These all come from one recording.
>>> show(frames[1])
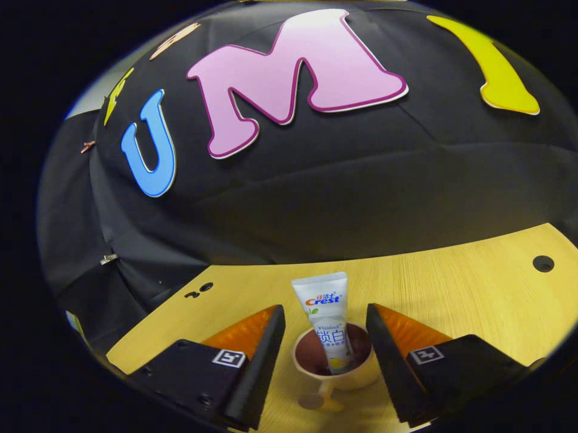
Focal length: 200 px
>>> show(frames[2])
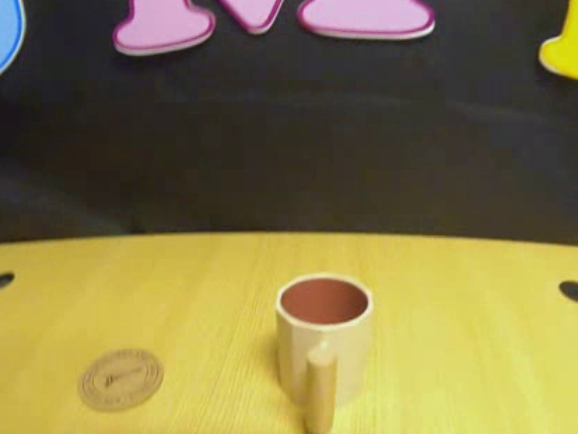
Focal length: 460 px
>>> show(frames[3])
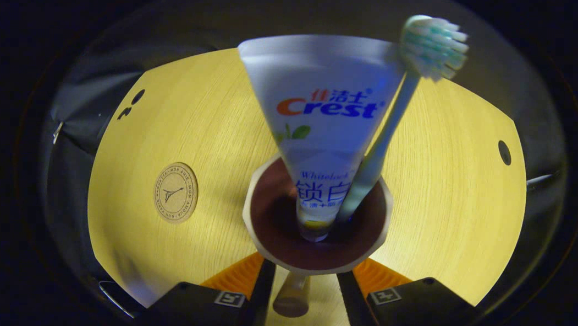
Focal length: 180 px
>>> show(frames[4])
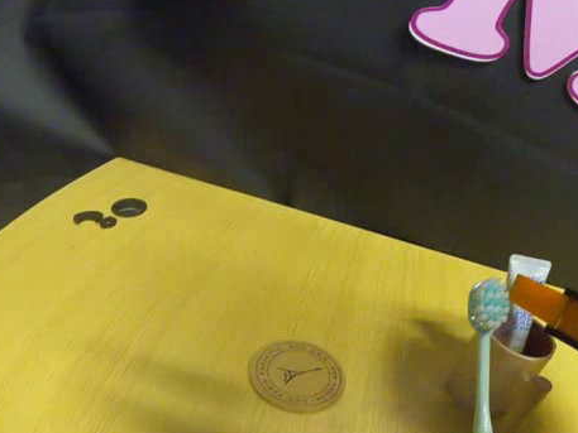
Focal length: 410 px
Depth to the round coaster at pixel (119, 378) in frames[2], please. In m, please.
Roughly 0.387 meters

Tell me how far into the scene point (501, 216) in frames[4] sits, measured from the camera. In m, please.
Roughly 0.523 meters

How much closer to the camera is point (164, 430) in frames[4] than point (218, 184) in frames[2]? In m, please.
0.342 meters

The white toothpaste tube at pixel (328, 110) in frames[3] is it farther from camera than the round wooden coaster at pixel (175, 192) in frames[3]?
No

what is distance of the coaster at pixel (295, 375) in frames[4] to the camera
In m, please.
Roughly 0.352 meters

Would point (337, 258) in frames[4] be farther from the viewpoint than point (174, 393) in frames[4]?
Yes

